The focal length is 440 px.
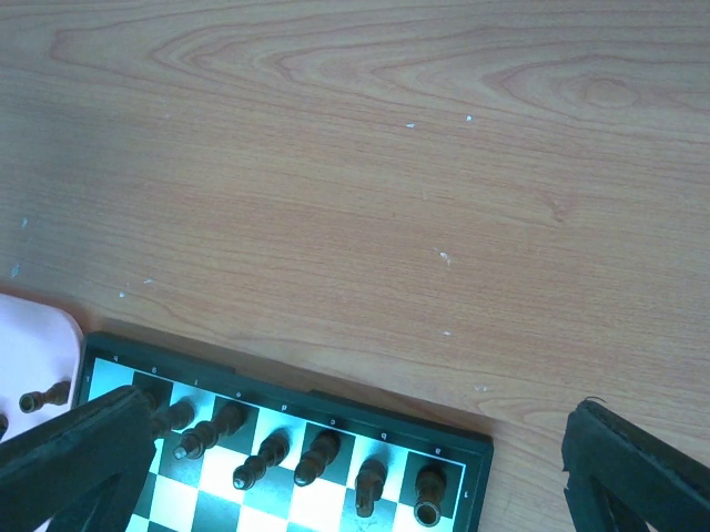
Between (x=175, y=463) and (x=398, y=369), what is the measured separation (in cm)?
16.0

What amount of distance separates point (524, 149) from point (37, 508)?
0.862ft

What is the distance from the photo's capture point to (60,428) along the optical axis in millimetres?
69

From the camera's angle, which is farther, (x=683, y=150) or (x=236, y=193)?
(x=236, y=193)

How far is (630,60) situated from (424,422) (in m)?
0.24

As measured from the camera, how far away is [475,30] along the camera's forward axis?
26.3cm

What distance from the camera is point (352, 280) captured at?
27.7cm

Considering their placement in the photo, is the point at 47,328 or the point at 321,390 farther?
the point at 47,328

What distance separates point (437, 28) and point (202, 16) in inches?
6.56

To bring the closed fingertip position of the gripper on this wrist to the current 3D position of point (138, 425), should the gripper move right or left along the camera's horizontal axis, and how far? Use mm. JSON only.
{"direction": "left", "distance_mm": 45}

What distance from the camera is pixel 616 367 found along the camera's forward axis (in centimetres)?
24.1

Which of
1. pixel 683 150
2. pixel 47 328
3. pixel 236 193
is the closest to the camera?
pixel 683 150

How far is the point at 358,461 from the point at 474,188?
0.579 feet

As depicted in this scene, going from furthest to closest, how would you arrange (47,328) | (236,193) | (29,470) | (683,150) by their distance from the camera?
(47,328), (236,193), (683,150), (29,470)

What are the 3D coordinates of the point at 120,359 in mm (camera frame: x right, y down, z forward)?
(-161, 65, 296)

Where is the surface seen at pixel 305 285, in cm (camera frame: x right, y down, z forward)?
(-3.3, 1.3, 28.4)

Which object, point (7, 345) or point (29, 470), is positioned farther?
point (7, 345)

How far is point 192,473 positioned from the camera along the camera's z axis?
11.06 inches

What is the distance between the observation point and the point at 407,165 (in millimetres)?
270

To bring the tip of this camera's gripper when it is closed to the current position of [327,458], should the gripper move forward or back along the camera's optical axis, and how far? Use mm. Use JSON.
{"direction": "forward", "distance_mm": 152}

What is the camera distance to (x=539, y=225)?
0.827 ft

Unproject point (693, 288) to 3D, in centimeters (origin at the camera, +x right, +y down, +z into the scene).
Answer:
(18.4, 1.3, 23.4)

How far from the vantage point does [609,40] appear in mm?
246

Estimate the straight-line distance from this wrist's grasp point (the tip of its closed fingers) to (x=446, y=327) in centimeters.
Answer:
17.6

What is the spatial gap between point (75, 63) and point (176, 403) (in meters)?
0.27

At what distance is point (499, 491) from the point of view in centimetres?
25.4

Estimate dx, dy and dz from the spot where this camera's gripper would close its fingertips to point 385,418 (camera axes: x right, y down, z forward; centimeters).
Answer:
(1.6, 5.6, 15.9)
